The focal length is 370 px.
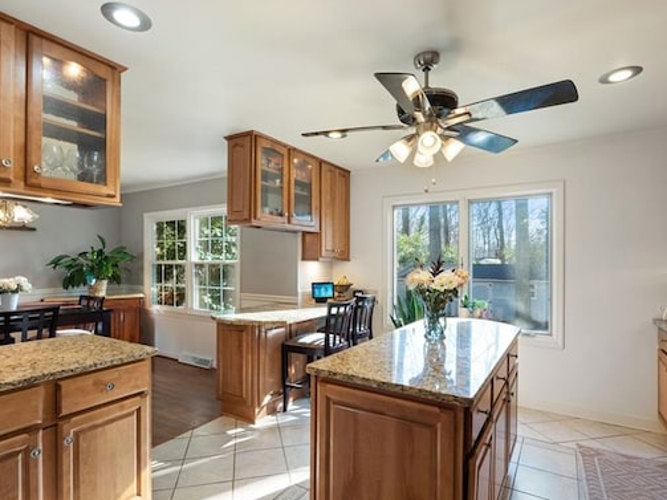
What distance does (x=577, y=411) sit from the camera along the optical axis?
3.35m

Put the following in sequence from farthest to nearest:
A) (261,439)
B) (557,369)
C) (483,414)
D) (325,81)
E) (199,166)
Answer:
(199,166) > (557,369) > (261,439) > (325,81) > (483,414)

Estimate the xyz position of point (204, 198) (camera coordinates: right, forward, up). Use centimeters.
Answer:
(-173, 501, 69)

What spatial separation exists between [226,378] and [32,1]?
111 inches

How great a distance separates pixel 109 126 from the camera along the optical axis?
205cm

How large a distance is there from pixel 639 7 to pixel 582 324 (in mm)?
2589

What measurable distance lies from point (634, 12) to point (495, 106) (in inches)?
25.0

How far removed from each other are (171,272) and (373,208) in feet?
10.3

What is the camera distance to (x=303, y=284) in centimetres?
427

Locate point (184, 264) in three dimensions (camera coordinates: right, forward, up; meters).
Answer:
(-2.11, 5.27, -0.21)

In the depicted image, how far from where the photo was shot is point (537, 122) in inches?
117

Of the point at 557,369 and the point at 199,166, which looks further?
the point at 199,166

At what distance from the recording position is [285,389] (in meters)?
3.37

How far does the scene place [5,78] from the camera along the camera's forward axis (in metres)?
1.65

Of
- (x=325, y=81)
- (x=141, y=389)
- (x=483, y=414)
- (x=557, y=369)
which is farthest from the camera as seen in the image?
(x=557, y=369)

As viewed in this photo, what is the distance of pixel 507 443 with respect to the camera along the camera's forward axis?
2.12 metres

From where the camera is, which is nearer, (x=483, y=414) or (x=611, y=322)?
(x=483, y=414)

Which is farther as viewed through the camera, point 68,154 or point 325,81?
point 325,81

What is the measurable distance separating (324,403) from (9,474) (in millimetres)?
1240

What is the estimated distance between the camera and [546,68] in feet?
6.98

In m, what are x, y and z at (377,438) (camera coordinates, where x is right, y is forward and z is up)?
(0.17, 1.43, -0.73)

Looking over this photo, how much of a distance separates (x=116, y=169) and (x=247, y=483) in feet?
6.73

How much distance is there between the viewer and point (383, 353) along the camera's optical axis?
6.03 ft
